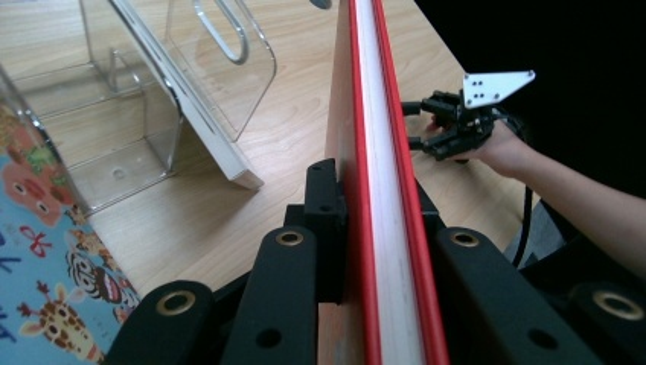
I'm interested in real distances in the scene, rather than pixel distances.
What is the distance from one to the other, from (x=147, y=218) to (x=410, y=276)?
305 mm

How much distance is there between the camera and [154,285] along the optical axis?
294 millimetres

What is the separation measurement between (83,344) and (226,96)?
0.240 meters

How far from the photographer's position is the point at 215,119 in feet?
0.810

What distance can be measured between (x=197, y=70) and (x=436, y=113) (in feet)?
1.115

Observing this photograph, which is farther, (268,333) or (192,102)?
(192,102)

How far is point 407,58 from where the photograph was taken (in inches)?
23.81

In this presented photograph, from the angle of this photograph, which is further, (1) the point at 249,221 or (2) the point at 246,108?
(1) the point at 249,221

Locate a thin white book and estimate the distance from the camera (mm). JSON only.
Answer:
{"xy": [191, 98], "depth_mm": 244}

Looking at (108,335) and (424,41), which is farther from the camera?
(424,41)

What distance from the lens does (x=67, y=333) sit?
0.584 ft

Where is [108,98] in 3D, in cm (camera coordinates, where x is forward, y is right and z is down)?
(33.5, -21.8, -8.6)

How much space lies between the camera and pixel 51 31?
1.094 ft

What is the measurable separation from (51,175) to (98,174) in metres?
0.039

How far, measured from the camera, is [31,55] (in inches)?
12.47

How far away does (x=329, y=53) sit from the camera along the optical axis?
51.3cm

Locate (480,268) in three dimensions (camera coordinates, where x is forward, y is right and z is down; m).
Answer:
(0.066, 0.032, 0.017)

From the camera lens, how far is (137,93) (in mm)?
353
